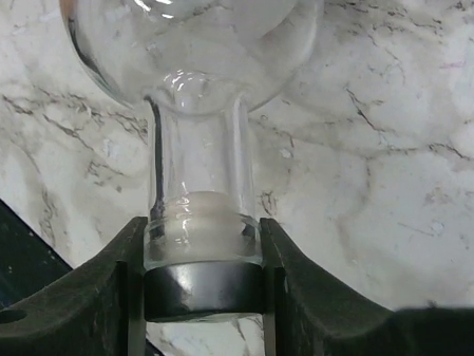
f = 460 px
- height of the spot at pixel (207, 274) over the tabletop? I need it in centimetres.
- 13.7 cm
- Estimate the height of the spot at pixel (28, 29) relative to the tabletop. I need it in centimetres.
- 0.0 cm
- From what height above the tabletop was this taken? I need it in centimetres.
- 24.0 cm
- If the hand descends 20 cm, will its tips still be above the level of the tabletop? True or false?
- false
